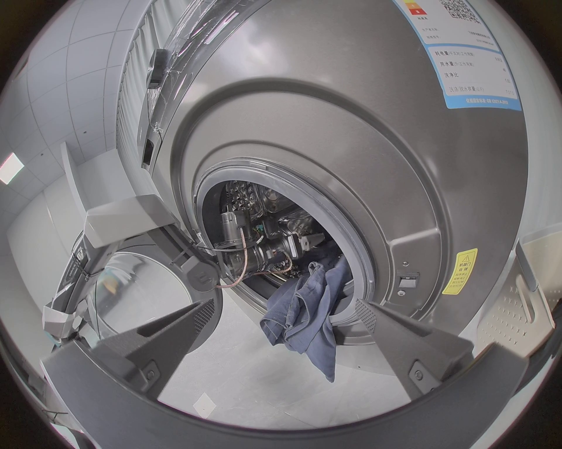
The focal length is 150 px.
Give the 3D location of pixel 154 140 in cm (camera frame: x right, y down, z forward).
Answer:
(-22.9, -15.0, 20.3)

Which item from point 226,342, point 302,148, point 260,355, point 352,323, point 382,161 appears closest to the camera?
point 382,161

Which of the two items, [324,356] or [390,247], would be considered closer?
[390,247]

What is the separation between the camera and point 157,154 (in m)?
0.225

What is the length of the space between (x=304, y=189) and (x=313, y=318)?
0.239 meters

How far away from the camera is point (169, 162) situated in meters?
0.213

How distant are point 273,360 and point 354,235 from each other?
62.2 cm

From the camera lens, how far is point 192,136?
16.4cm

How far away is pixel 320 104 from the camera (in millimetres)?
81

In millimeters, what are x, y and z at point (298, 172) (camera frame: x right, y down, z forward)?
(14, -42, 123)

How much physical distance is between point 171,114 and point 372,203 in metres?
0.253

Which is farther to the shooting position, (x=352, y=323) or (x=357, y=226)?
(x=352, y=323)

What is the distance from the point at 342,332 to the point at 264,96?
0.354m

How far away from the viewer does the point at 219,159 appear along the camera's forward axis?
0.166 metres

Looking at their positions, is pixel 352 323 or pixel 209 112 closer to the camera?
pixel 209 112

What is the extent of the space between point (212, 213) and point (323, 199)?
0.235 metres

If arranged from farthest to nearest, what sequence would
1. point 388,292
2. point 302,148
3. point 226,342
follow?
point 226,342 → point 388,292 → point 302,148

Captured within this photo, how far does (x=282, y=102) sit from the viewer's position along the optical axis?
0.303 ft

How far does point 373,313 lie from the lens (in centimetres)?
7.5

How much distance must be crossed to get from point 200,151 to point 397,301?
0.300 metres

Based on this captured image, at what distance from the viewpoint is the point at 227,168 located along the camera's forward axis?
15.8 cm

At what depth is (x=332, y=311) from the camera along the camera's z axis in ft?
0.768

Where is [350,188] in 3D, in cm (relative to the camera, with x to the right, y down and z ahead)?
(5.2, -2.7, 10.8)
